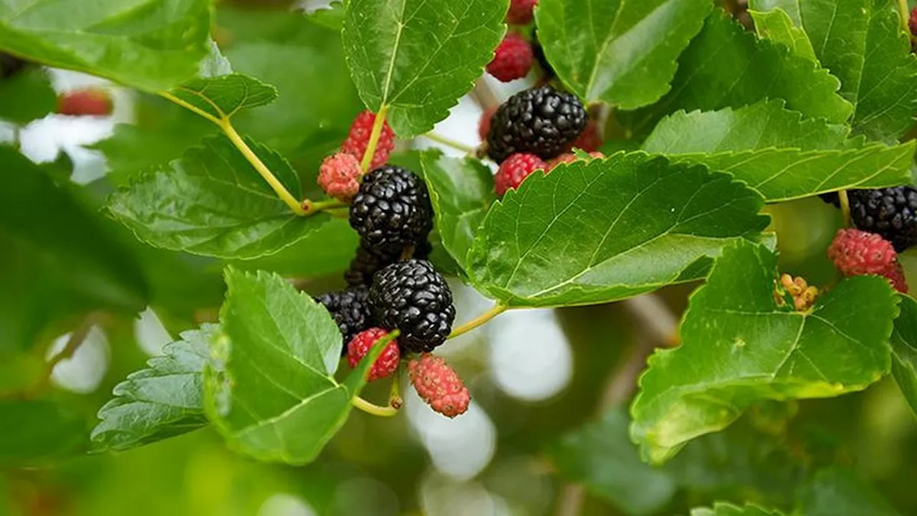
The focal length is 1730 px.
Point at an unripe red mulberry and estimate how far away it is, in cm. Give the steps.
Pixel: (438, 385)
Endpoints: (413, 359), (464, 412)
Span in pixels = √((464 − 413)² + (412 − 359)²) = 74 px
Physical span ≈ 1.4 cm
Depth = focal length × physical span / span in pixels = 1730 × 1.4 / 74 = 32.7 cm
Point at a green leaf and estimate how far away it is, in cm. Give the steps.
Pixel: (609, 229)
Endpoints: (468, 260), (760, 199)
Span in pixels = √((760 − 468)² + (260 − 199)²) = 298 px
Physical span ≈ 5.6 cm
Depth = focal length × physical span / span in pixels = 1730 × 5.6 / 298 = 32.5 cm
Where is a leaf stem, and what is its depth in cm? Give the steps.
Pixel: (244, 152)
Endpoints: (163, 91), (304, 211)
Span in pixels = √((304 − 163)² + (211 − 91)²) = 185 px
Physical span ≈ 3.7 cm
Depth = focal length × physical span / span in pixels = 1730 × 3.7 / 185 = 34.6 cm
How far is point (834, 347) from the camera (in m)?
0.319
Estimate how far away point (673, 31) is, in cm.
35.9
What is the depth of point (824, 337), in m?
0.323
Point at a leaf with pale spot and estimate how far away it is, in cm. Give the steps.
Pixel: (759, 351)
Endpoints: (631, 405), (893, 294)
Span in pixels = √((893 − 631)² + (405 − 294)²) = 285 px
Physical span ≈ 5.2 cm
Depth = focal length × physical span / span in pixels = 1730 × 5.2 / 285 = 31.6 cm
